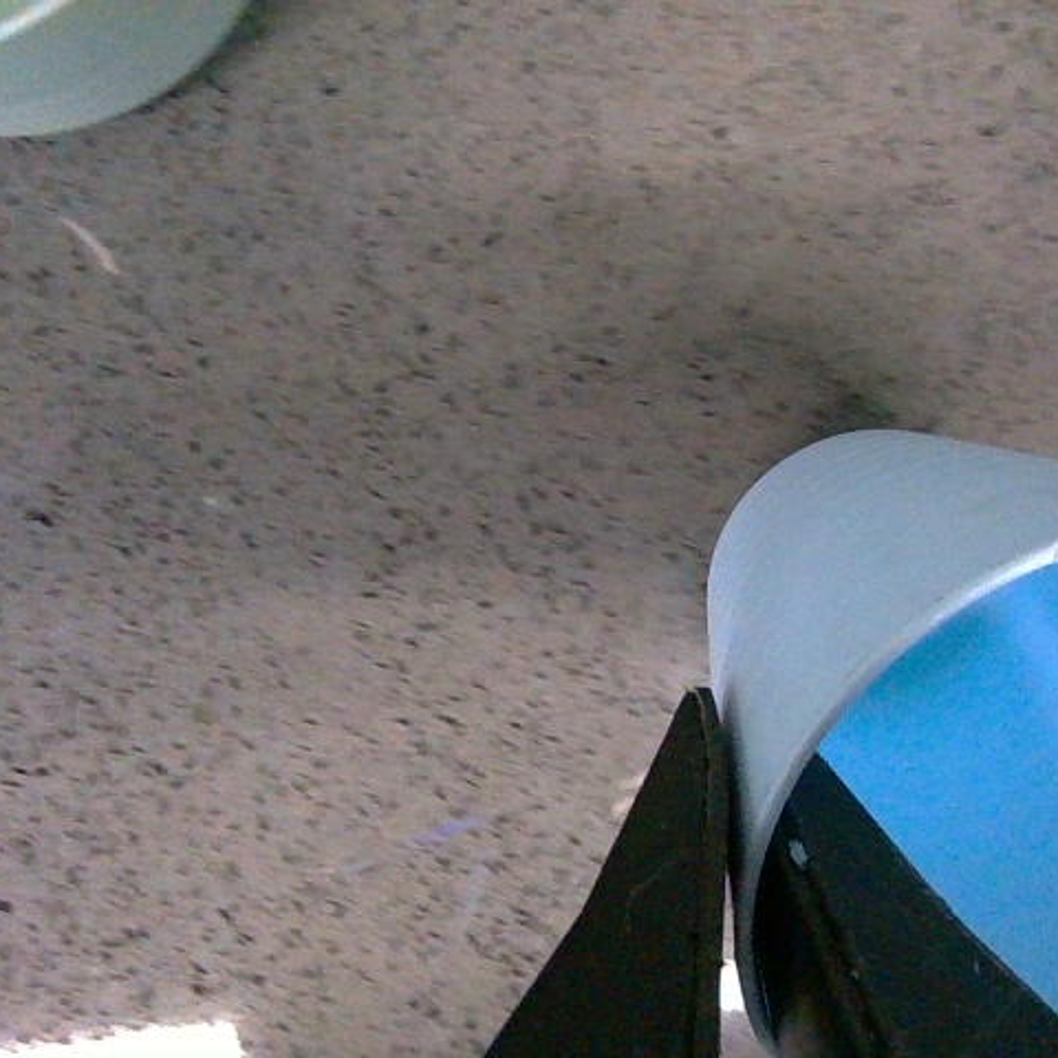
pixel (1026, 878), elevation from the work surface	52 millimetres.
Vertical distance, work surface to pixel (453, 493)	0 millimetres.
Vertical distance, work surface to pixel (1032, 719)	33 millimetres.
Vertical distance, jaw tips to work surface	70 millimetres.
